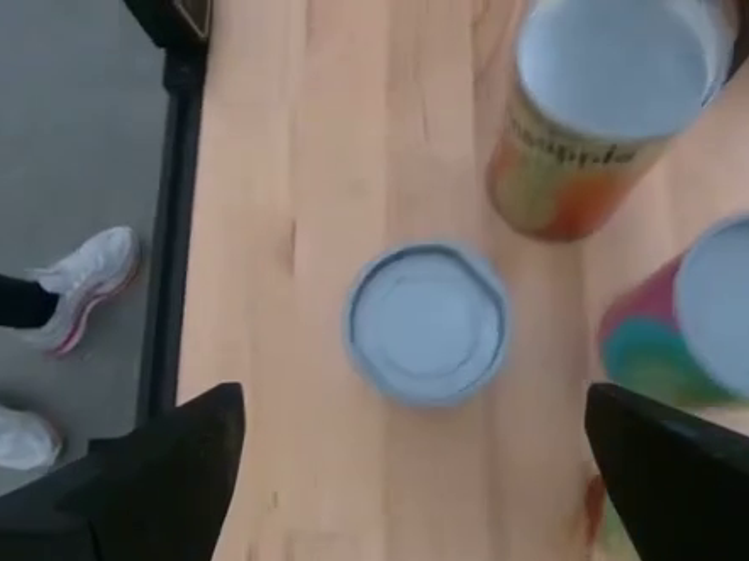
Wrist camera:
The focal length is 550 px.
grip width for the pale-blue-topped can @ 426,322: 6.1 cm
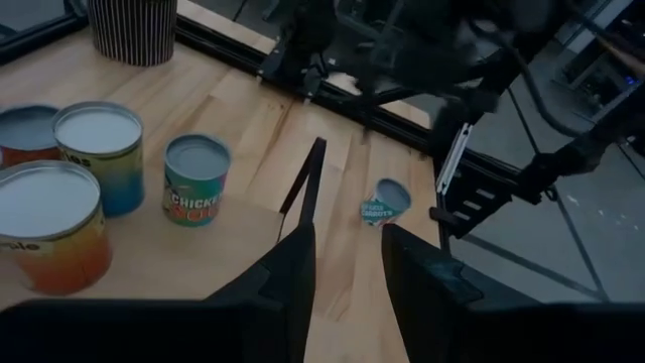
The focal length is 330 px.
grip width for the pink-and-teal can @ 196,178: 5.8 cm
